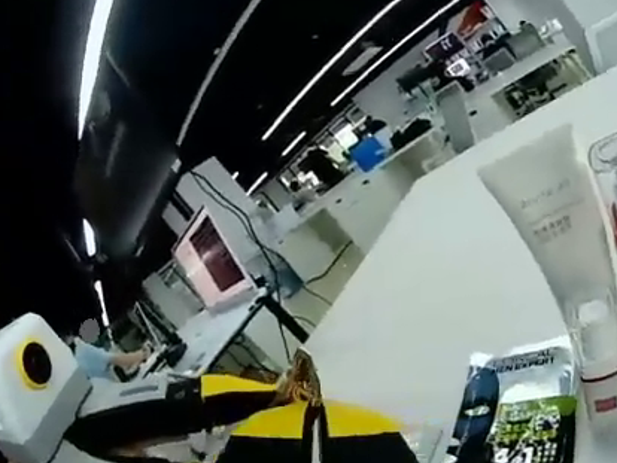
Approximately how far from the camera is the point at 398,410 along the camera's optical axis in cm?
29.4

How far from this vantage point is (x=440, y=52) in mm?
4137

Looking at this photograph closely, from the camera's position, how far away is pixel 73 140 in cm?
212.1

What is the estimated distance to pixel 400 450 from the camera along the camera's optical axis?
65 millimetres

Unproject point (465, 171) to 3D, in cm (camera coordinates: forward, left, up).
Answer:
(81.3, -44.5, 18.0)

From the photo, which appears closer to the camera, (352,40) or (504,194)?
(504,194)

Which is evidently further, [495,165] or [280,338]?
[280,338]

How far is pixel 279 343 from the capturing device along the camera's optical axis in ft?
7.308

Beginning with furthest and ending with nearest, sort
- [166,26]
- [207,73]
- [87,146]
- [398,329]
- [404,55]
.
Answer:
[404,55] > [207,73] > [166,26] > [87,146] > [398,329]

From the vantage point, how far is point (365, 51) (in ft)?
16.861

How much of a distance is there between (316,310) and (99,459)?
3036 millimetres

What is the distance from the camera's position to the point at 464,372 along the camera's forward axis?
10.68 inches

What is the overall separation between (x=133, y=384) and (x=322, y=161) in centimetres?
452.3

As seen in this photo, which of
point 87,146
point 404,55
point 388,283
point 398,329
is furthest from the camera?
point 404,55

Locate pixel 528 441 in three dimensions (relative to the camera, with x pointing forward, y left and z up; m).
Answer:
(0.150, -0.163, -0.149)

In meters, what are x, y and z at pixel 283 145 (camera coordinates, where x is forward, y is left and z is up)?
(5.699, 0.456, 1.609)

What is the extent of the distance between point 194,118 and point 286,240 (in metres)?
2.115

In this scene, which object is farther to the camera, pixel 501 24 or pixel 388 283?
pixel 501 24

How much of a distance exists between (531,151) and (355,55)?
232.77 inches

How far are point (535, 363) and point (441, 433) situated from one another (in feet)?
0.351

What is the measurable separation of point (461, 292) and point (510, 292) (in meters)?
0.087

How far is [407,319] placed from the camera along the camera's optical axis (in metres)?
0.444

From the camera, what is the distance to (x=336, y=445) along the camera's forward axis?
0.231 ft
